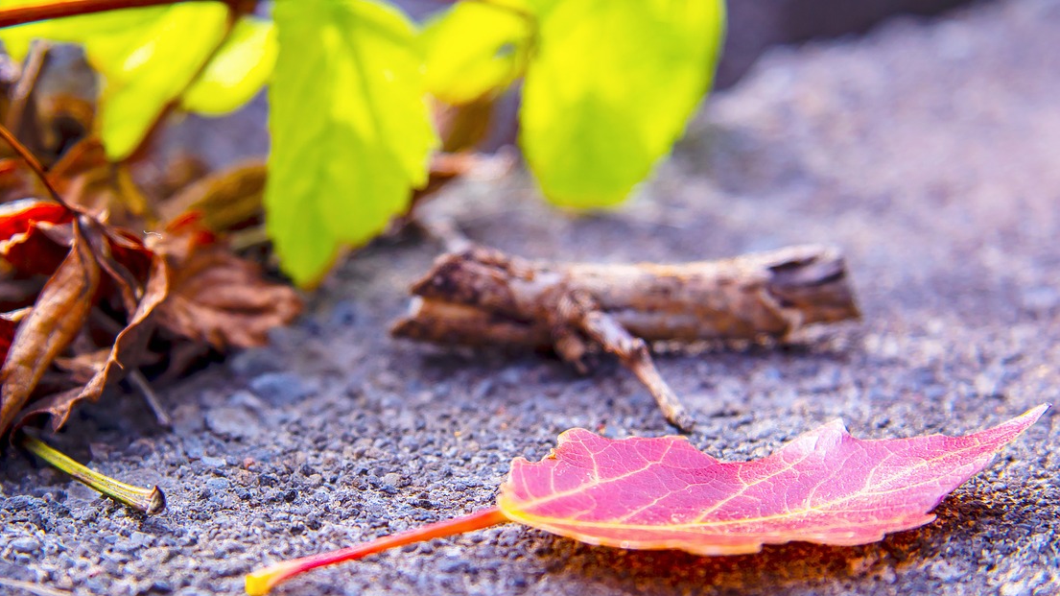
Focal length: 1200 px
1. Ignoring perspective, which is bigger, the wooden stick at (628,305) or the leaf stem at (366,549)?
The wooden stick
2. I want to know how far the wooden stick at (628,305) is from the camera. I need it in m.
0.200 m
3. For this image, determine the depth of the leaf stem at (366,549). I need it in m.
0.135 m
